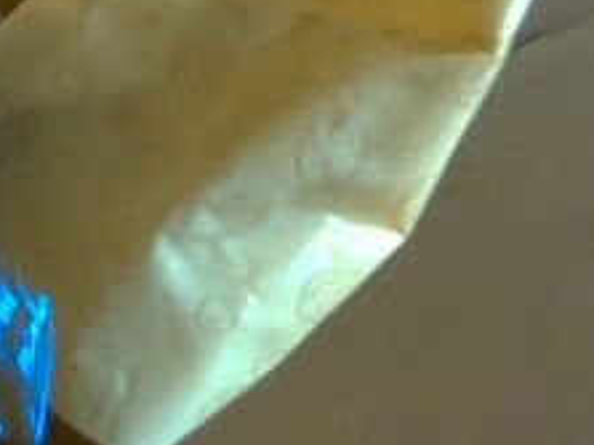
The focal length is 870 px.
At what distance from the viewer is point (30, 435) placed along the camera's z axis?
74 mm

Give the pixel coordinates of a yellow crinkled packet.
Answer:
(238,129)

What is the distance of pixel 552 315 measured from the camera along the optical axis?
0.332 metres

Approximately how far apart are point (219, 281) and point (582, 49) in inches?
7.93

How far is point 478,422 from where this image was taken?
376 millimetres

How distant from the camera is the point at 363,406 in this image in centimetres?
36.3

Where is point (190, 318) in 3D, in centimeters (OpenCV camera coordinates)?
(-0.9, 0.8, 7.6)

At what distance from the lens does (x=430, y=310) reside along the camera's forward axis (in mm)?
325

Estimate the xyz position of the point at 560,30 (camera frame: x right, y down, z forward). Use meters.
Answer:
(0.067, -0.051, 0.249)

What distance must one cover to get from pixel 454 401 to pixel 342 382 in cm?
4.5

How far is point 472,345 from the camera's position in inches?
13.38

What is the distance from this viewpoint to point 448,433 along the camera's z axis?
380 millimetres

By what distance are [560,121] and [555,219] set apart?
40mm

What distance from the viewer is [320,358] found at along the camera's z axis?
0.340m
